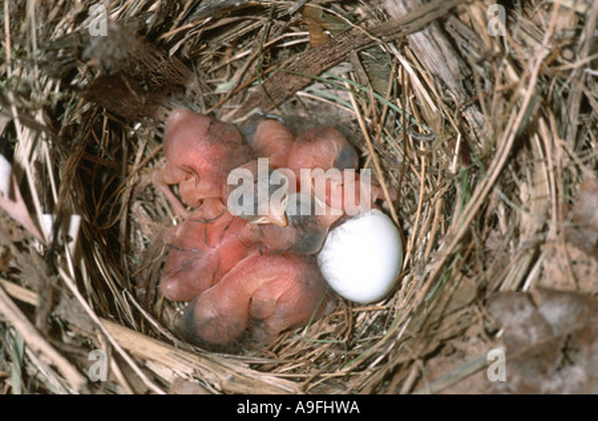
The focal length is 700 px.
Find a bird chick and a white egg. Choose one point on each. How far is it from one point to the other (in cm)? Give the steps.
Bird chick: at (259, 300), depth ≈ 13.3 cm
White egg: at (363, 256), depth ≈ 12.4 cm
Difference in the image plane ≈ 2.1 cm
Depth difference = 13.3 - 12.4 = 0.9 cm
Straight-line distance = √(difference in the image plane² + depth difference²) = √(2.1² + 0.9²) = 2.3 cm
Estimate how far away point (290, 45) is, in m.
0.141
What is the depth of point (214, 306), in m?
0.132
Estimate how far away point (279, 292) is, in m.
0.131
